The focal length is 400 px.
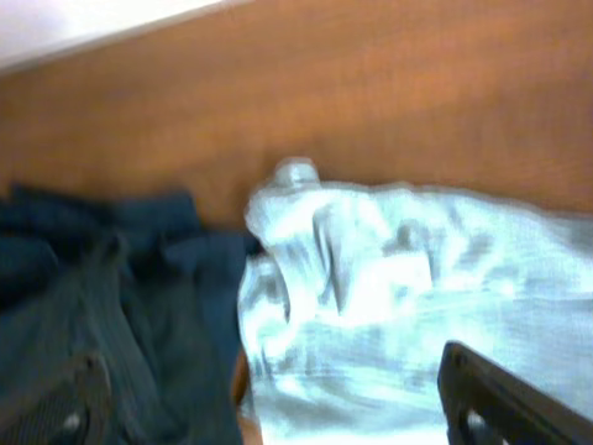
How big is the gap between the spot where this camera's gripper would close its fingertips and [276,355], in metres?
0.223

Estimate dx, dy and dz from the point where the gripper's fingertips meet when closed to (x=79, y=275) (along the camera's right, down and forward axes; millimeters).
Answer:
(-133, 0, 154)

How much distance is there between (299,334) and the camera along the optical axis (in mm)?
314

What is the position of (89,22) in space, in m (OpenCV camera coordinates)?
(-0.197, -0.190, 0.369)

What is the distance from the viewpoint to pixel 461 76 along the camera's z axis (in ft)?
1.062

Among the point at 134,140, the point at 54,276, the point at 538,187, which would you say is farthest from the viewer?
the point at 134,140

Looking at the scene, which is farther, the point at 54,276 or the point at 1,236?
the point at 1,236

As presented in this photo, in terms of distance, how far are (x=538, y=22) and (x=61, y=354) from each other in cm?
42.0

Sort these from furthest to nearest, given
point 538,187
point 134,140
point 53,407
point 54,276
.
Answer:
point 134,140 → point 538,187 → point 54,276 → point 53,407

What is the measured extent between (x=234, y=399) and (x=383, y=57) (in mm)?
302

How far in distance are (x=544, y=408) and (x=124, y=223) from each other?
1.076ft

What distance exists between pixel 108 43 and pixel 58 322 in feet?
0.917

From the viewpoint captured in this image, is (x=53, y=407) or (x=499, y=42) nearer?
(x=53, y=407)

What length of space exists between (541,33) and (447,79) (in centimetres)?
7.7

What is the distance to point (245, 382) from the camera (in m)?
0.317

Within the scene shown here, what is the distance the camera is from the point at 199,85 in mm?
362

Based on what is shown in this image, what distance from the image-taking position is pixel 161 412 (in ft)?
0.844

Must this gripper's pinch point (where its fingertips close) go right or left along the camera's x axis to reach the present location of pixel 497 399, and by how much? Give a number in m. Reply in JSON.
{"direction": "right", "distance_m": 0.042}

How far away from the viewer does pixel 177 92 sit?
365 mm

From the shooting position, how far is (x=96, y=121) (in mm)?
376

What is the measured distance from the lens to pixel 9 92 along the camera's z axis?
39.9 cm

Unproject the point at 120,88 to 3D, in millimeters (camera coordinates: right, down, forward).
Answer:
(-169, -129, 376)

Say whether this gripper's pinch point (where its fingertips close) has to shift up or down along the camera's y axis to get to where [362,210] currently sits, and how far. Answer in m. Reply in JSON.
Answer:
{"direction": "up", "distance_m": 0.043}

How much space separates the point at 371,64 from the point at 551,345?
0.252 meters

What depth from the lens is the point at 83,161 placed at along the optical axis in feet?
1.221

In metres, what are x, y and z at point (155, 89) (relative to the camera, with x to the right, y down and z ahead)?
(-0.133, -0.125, 0.370)
